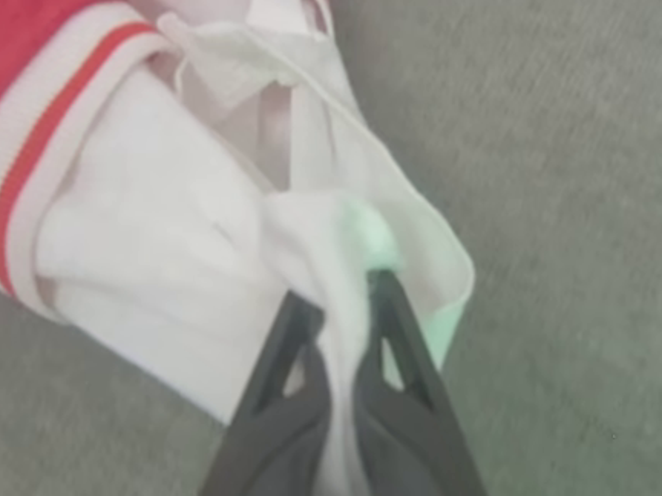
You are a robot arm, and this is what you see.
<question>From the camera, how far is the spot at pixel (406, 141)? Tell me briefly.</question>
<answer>The distance between the lens and the spot at pixel (406, 141) is 7.3 in.</answer>
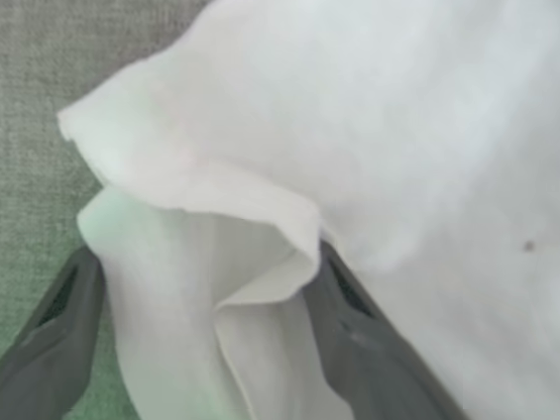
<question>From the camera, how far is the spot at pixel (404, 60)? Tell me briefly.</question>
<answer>The distance between the lens and the spot at pixel (404, 60) is 4.3 in.</answer>
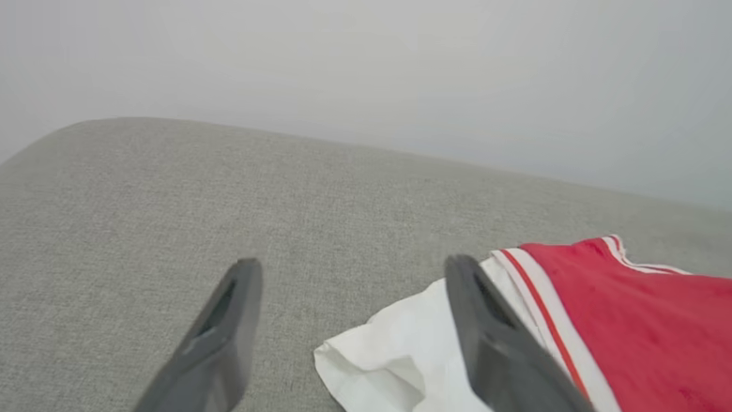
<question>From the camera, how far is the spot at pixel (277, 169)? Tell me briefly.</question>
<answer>The distance between the lens and the spot at pixel (277, 169) is 15.0 in.</answer>
